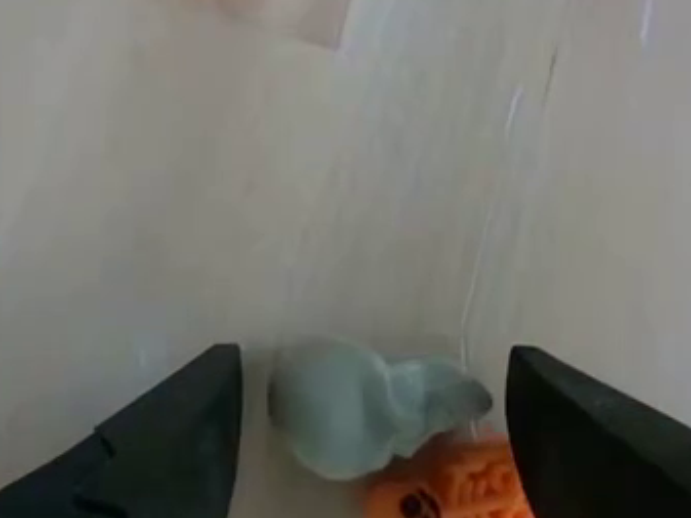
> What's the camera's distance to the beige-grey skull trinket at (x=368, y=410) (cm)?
Maybe 10 centimetres.
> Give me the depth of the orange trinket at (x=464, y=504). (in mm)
It's roughly 101 millimetres from the lens.
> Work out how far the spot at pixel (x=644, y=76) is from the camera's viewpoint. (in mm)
Depth: 135 millimetres.
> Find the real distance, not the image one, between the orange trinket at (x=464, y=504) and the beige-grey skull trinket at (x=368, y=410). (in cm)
Looks like 2 centimetres.
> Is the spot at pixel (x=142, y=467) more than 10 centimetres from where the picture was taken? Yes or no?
no
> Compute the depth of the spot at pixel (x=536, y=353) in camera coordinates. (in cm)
Somewhere near 10 centimetres.
